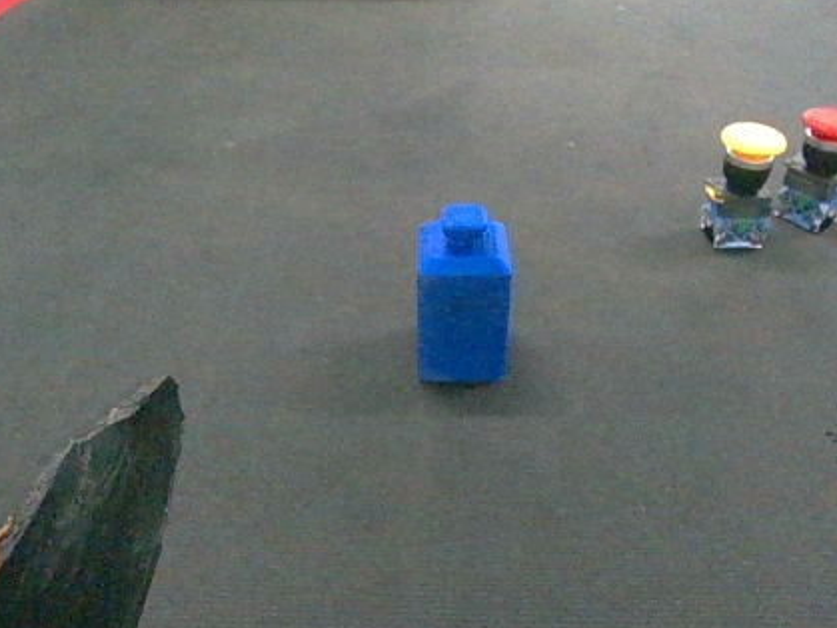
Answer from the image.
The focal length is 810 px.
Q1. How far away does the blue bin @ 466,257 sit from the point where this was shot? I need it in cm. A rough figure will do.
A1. 39 centimeters.

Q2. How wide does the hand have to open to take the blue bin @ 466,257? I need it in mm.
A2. 44 millimeters.

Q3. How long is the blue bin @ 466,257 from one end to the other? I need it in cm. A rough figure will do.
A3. 9 centimeters.

